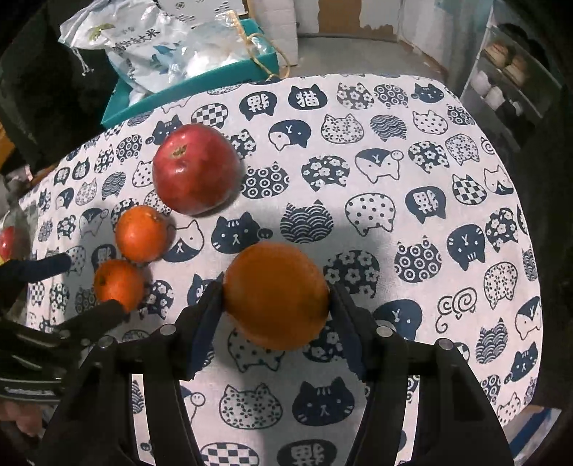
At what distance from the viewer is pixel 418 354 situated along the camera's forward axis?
63mm

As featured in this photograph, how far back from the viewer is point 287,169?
187 millimetres

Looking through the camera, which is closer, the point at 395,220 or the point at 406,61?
the point at 395,220

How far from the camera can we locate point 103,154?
20.4 cm

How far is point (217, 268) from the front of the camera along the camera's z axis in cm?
16.3

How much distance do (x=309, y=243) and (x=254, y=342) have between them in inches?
3.27

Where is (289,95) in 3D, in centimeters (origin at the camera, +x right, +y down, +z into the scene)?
(0.4, -13.9, 19.7)

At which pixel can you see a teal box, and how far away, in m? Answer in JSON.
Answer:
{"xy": [191, 90], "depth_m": 0.295}

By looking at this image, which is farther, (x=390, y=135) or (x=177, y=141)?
(x=390, y=135)

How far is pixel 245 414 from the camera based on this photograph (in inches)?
4.45

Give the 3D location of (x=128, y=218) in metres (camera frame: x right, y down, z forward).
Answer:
(-0.120, -0.011, 0.140)

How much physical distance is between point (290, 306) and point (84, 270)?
225 mm

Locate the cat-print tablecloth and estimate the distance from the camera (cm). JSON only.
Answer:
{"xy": [422, 149], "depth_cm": 17.4}

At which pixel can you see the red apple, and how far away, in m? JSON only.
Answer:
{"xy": [196, 167], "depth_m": 0.134}

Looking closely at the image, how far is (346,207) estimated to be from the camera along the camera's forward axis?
0.171 metres

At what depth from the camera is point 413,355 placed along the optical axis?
0.063 m

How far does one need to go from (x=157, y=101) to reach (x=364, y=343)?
42.2 cm

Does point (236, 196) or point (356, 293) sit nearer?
point (356, 293)

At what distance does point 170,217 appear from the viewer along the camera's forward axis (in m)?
0.180

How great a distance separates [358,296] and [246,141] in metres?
0.166
